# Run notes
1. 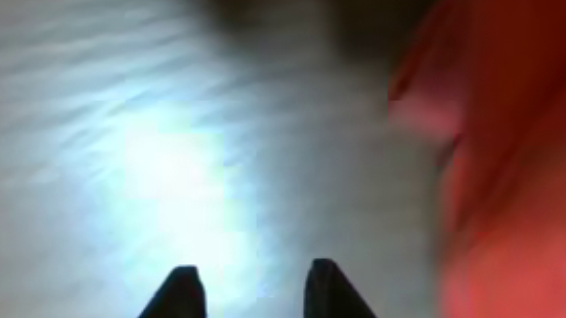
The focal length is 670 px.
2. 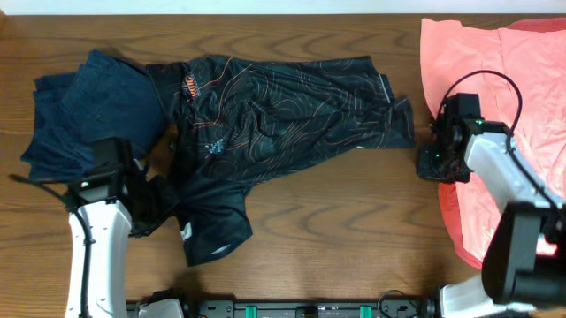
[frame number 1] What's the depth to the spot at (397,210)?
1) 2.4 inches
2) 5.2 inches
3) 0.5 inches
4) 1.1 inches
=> 2
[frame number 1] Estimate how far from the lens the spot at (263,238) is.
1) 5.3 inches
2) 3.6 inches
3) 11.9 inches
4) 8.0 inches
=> 1
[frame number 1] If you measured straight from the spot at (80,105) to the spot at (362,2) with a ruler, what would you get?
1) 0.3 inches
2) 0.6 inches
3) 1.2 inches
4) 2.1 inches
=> 4
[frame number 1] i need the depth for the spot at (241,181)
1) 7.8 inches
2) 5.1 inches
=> 2
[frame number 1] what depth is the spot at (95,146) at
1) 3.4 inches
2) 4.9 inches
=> 2
